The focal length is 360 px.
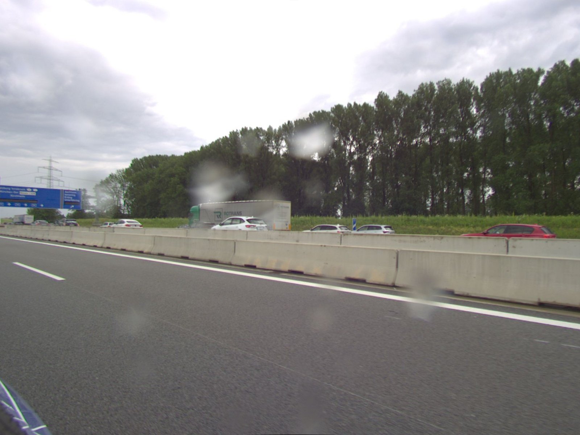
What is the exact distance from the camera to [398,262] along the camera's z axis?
8.10m

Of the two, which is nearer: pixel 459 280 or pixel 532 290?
pixel 532 290

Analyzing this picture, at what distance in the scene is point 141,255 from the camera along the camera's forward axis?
1625 centimetres

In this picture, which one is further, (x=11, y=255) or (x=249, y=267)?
(x=11, y=255)

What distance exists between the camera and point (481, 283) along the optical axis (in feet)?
22.3

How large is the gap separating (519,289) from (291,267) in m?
5.58

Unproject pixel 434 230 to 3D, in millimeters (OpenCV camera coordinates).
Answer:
(18591, 1562, 46269)

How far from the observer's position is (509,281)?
649 centimetres

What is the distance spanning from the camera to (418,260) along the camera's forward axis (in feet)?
25.4

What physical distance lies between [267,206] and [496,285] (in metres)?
31.4

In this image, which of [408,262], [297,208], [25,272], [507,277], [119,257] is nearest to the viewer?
[507,277]

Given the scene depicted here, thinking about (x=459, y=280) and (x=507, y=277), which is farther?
(x=459, y=280)

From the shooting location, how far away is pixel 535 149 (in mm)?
78423

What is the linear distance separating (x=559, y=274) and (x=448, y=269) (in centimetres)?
185

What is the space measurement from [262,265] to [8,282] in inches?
252

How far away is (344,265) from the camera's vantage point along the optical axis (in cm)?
905

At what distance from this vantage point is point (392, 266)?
8150mm

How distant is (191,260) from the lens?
13.7 m

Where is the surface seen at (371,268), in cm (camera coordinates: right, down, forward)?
(191, 117, 853)

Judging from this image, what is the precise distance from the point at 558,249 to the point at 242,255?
29.8 ft

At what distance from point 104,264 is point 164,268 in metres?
2.87

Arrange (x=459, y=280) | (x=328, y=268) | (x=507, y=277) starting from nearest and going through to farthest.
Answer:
(x=507, y=277), (x=459, y=280), (x=328, y=268)

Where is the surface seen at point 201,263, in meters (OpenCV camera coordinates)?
(-3.12, 1.57, 12.77)
